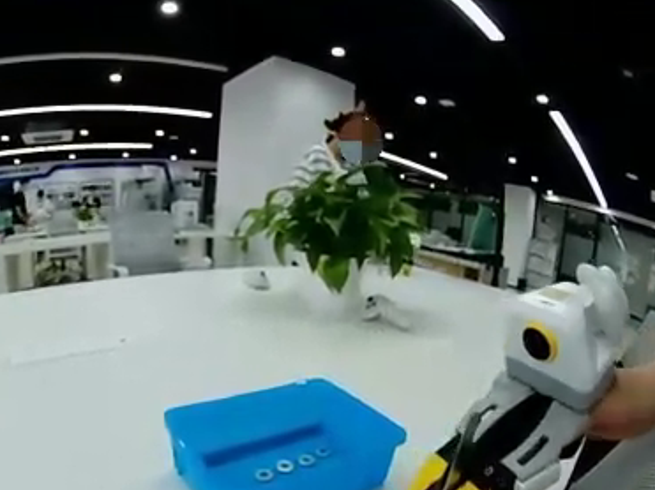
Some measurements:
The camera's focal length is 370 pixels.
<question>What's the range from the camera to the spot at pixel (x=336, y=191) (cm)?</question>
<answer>around 78 centimetres</answer>
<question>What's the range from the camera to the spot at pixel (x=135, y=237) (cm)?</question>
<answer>around 203 centimetres</answer>
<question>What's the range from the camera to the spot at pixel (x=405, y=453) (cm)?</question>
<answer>around 32 centimetres</answer>
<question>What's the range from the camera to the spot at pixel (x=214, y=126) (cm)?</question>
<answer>around 512 centimetres</answer>
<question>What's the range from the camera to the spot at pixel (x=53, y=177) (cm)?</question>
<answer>around 420 centimetres</answer>
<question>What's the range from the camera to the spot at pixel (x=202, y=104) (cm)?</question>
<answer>around 464 centimetres</answer>
